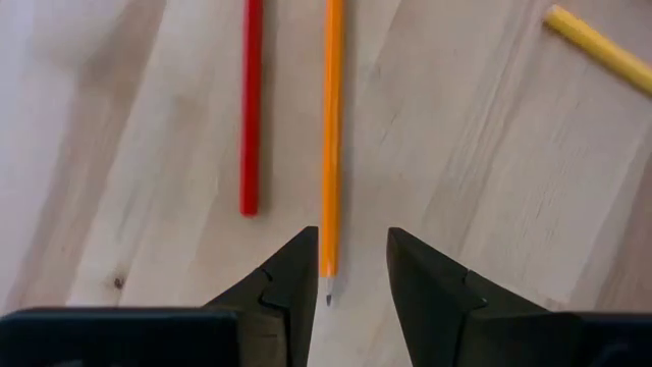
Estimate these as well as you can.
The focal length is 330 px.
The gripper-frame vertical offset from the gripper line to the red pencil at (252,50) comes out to 2.4 inches up.
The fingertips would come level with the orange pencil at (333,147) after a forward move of 1.6 inches.
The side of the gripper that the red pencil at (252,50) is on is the left.
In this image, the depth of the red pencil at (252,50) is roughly 5.2 inches.
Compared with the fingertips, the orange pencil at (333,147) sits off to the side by 0.3 inches to the left.
